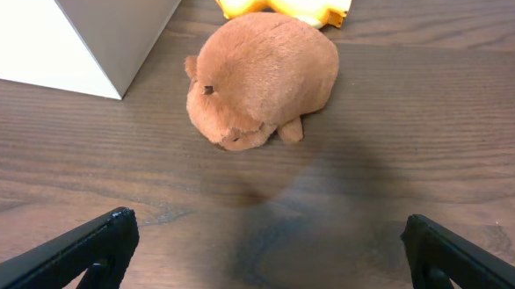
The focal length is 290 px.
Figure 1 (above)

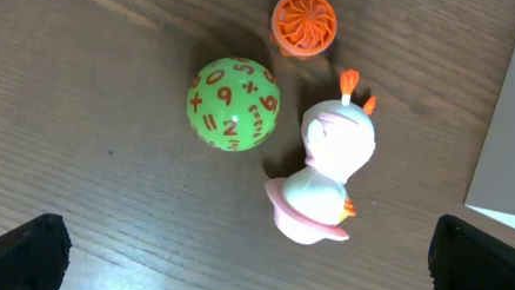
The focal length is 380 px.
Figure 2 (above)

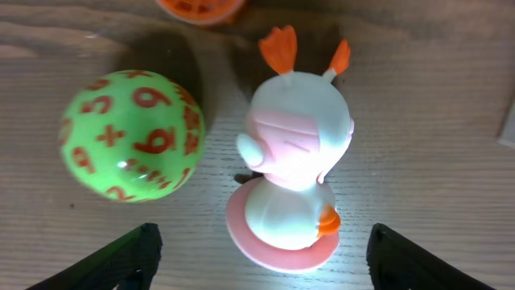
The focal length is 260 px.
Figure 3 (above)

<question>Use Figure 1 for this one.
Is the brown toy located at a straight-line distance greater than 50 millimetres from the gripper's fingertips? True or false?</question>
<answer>True.</answer>
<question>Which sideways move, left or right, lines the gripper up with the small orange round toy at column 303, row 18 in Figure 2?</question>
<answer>Right.</answer>
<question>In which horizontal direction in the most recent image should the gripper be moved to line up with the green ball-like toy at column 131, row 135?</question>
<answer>Left.</answer>
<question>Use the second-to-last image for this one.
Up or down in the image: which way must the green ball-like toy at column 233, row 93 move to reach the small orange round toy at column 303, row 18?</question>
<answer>Up.</answer>
